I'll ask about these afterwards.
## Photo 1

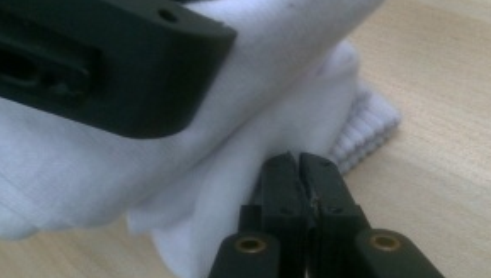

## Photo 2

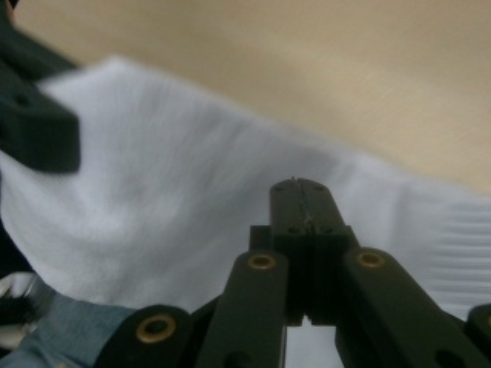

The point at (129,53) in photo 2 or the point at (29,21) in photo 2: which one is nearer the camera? the point at (129,53) in photo 2
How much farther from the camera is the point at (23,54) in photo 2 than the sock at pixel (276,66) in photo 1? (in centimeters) 5.4 cm
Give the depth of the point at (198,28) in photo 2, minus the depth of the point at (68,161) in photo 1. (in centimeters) 15.0 cm
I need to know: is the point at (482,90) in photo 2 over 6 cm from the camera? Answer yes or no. yes
